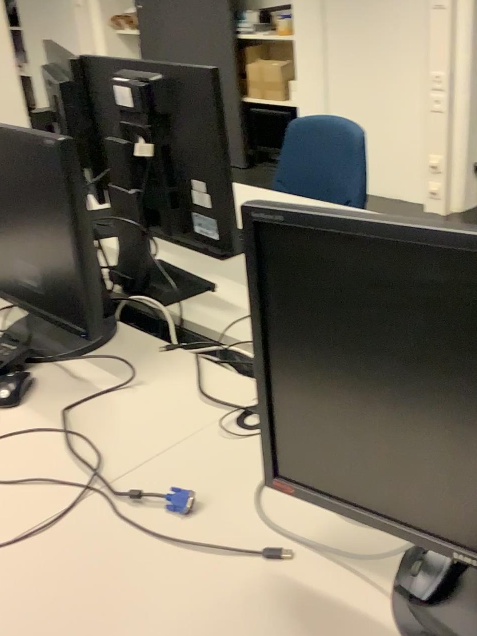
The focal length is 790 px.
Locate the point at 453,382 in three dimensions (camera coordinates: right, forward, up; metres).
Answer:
(0.21, 0.77, -0.06)

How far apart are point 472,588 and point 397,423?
250mm

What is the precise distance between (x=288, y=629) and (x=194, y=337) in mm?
825

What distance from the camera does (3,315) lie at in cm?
180

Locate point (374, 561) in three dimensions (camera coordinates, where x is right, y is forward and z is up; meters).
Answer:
(0.18, 1.01, -0.32)

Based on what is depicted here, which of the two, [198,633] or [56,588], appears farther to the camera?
[56,588]

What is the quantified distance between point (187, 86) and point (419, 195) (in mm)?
3014

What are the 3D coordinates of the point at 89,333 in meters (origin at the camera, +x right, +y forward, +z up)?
(-0.29, 1.59, -0.03)

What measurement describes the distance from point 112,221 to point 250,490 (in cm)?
90

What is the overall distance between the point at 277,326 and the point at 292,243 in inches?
4.0

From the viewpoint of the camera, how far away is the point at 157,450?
50.4 inches

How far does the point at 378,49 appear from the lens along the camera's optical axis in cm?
440

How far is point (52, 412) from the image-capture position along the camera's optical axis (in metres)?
1.42

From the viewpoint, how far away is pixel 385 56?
4375 mm

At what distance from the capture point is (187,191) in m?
1.73

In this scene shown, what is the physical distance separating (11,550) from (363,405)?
1.84 ft

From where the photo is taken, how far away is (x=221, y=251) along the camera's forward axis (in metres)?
2.03

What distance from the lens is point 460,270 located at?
0.72m

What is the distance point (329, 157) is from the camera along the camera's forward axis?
2441 millimetres
